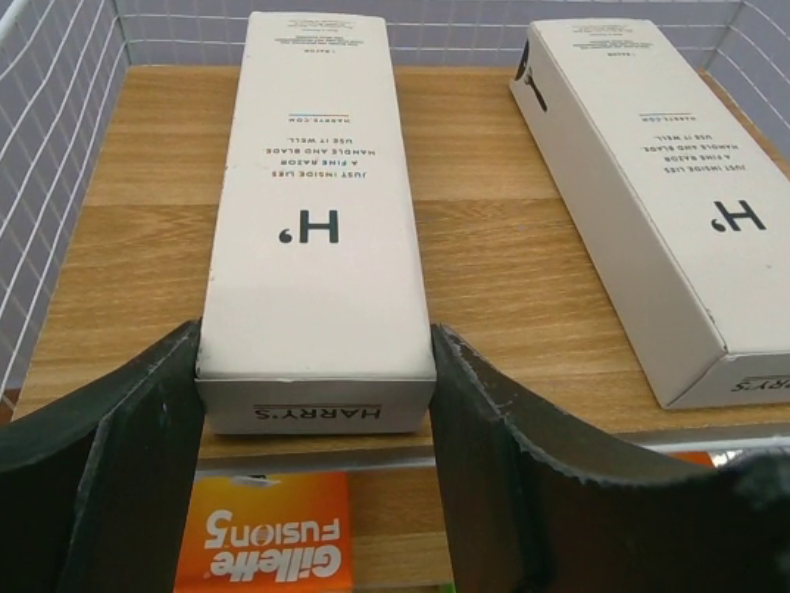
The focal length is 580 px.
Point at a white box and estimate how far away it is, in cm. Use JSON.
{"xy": [696, 231], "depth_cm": 16.4}
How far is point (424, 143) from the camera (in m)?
0.24
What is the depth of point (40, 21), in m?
0.18
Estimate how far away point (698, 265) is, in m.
0.16
